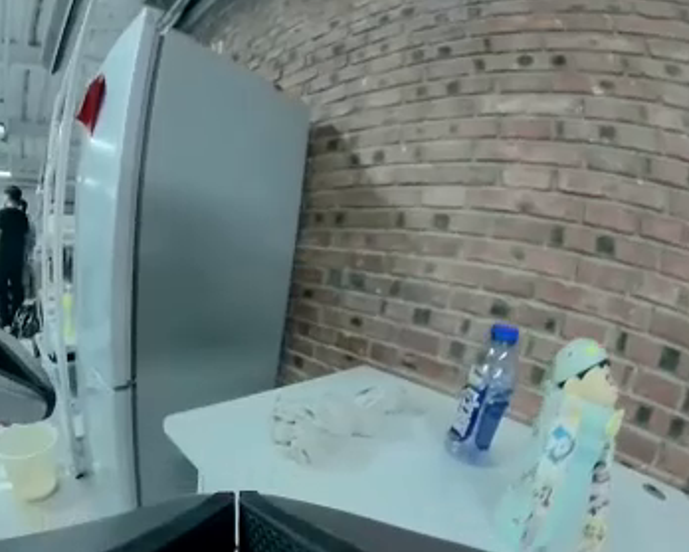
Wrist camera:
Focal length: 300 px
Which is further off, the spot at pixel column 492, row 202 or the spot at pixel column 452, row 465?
The spot at pixel column 492, row 202.
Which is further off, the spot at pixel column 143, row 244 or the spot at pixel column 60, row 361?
The spot at pixel column 60, row 361.
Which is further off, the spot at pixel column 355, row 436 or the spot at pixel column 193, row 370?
The spot at pixel column 193, row 370.
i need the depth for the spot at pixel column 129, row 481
50.6cm.
